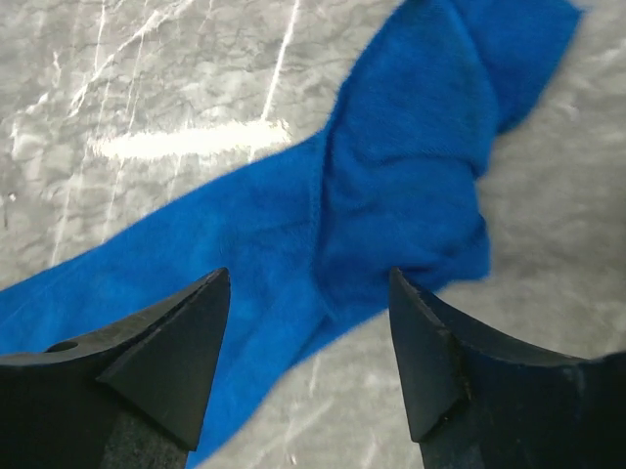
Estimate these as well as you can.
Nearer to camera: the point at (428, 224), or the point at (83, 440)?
The point at (83, 440).

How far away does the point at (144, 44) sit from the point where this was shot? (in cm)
21.5 centimetres.

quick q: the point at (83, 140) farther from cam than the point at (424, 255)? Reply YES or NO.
YES.

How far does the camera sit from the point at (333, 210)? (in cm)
18.9 centimetres.

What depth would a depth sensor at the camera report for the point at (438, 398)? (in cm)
8.5 centimetres.

